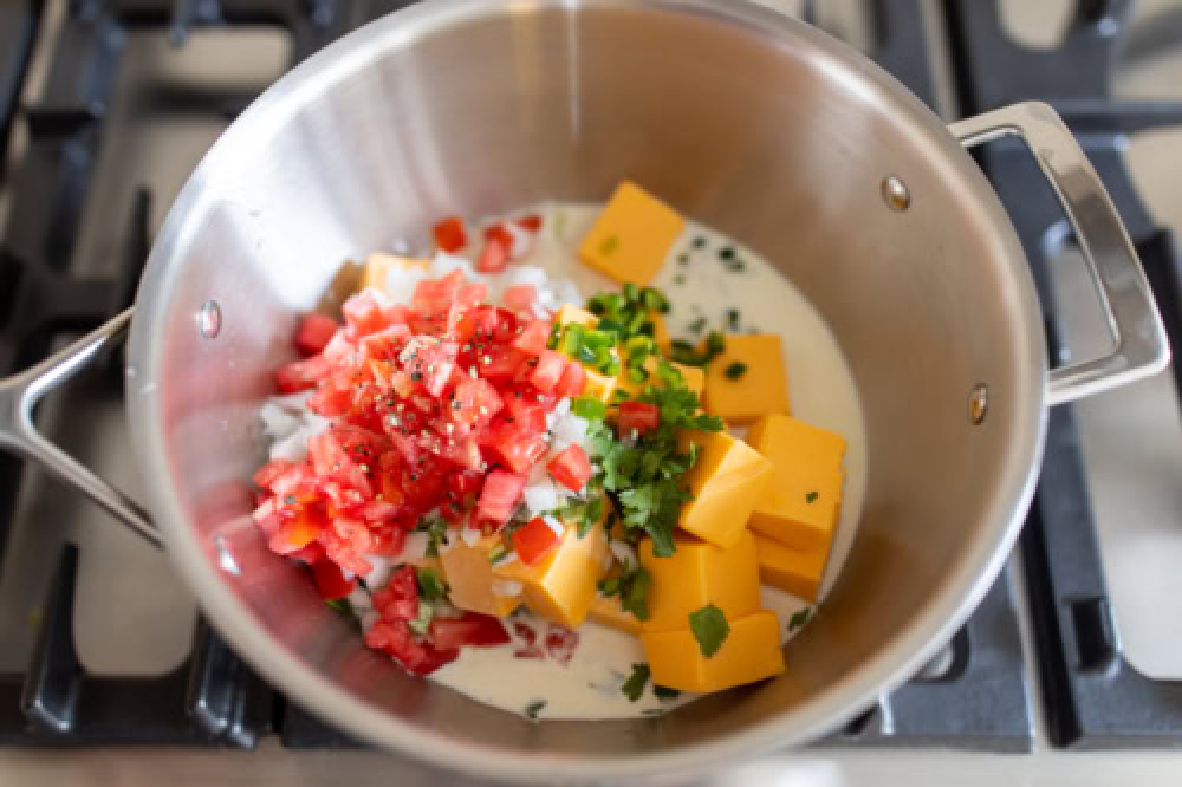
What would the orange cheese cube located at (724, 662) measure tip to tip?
The maximum extent of the orange cheese cube located at (724, 662) is roughly 3.4 cm.
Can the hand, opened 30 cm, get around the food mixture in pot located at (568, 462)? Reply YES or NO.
YES
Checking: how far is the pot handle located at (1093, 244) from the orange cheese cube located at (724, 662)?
The 3D distance between the pot handle located at (1093, 244) and the orange cheese cube located at (724, 662) comes to 14.1 cm.
